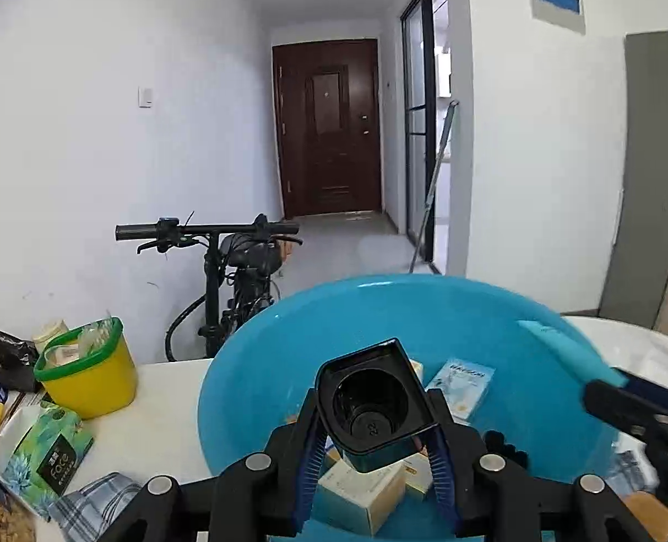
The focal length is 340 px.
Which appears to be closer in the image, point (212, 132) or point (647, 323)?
point (647, 323)

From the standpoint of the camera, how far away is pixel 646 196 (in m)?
1.106

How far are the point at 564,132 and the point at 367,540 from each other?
171.8 cm

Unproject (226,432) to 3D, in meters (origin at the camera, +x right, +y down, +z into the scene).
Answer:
(-0.076, 0.107, 0.203)

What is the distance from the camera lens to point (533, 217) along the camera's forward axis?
4.589 ft

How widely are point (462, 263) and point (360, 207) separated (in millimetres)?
2694

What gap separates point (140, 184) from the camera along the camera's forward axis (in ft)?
3.373

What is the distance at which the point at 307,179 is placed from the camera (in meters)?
3.983

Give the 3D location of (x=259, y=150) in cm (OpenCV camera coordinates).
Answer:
(-69.7, -110.4, 290.8)

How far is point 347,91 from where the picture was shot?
3.574 m

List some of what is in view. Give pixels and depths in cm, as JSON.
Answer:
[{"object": "dark square jar", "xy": [375, 401], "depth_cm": 10.8}, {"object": "tube", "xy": [567, 349], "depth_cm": 14.2}, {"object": "blue plastic basin", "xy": [276, 356], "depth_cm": 33.1}]

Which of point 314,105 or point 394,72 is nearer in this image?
point 394,72

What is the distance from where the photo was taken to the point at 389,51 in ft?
9.625

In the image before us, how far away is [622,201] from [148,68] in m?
2.302

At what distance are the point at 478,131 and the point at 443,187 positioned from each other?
109.2 cm

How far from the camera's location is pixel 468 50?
3.787 ft

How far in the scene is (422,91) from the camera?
227.5 cm

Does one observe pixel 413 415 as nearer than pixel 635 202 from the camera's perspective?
Yes
